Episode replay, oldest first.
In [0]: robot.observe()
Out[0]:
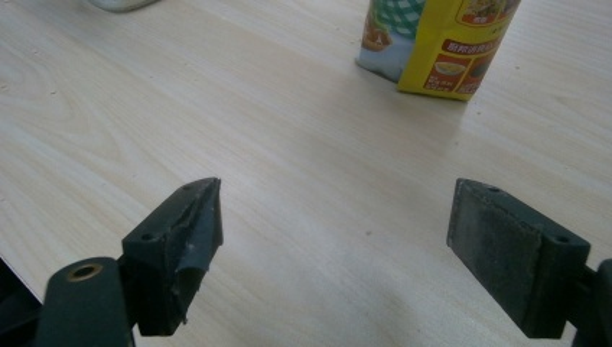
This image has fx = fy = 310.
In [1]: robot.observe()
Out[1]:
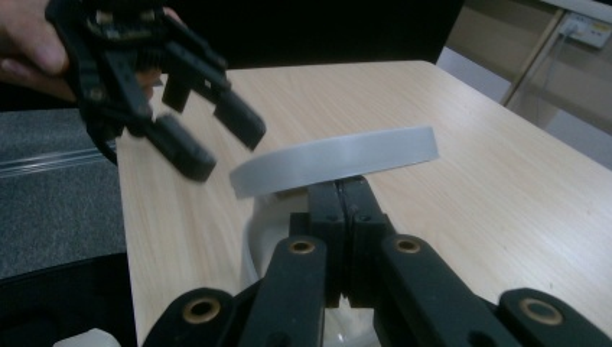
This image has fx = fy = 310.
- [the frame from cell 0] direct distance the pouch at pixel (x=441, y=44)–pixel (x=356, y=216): 97 mm.
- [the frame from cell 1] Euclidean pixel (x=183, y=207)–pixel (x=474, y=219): 279 mm.
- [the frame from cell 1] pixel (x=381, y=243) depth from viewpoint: 71 mm.
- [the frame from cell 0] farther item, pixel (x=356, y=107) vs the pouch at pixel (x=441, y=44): Pixel (x=356, y=107).
